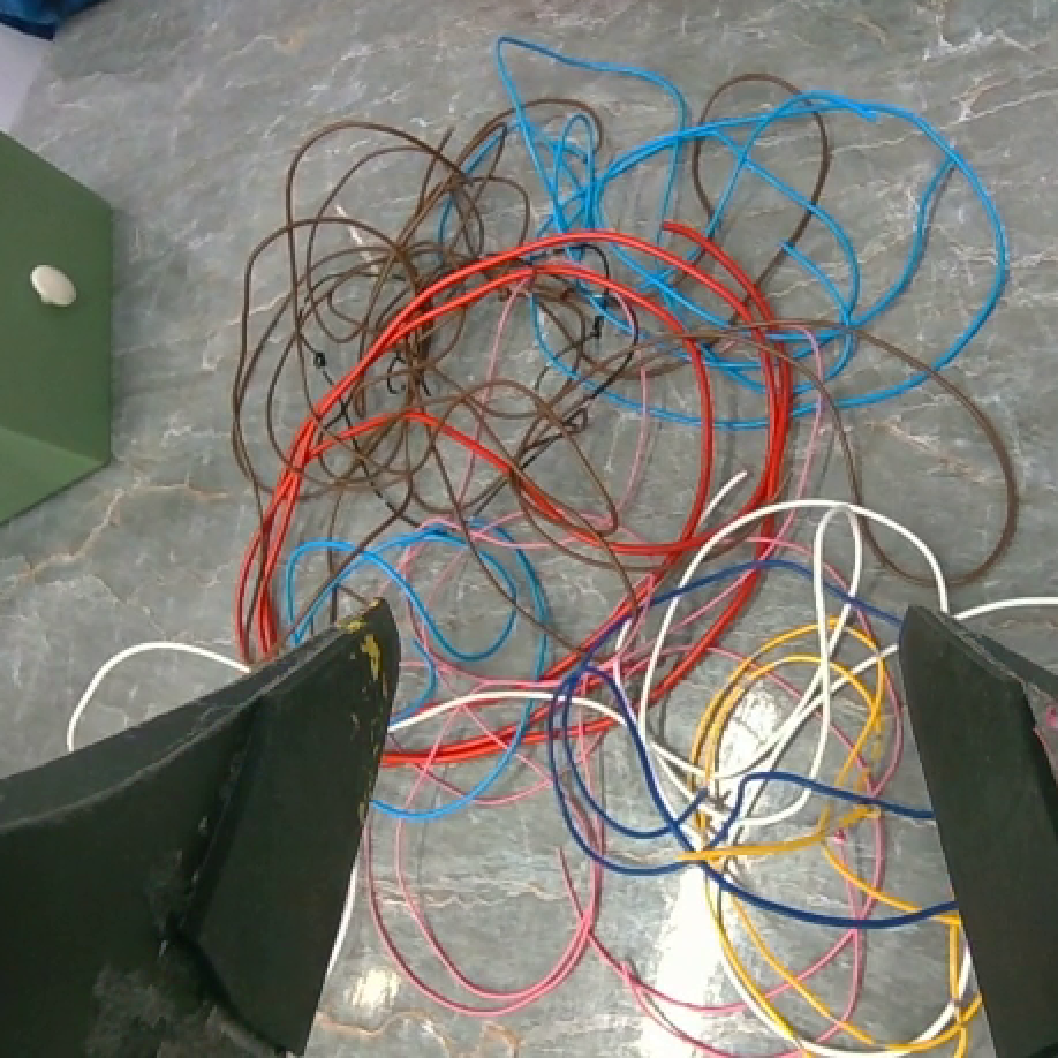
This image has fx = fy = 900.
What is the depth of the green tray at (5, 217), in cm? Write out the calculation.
Real span ≈ 19.5 cm
Edge pixels: (19, 146), (19, 512)
Span in pixels = 512 - 146 = 366 px
Distance from the camera = focal length · real span / span in pixels = 900 · 19.5 / 366 = 48.0 cm
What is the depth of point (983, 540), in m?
0.263
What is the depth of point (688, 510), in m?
0.304
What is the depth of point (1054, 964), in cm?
9.4
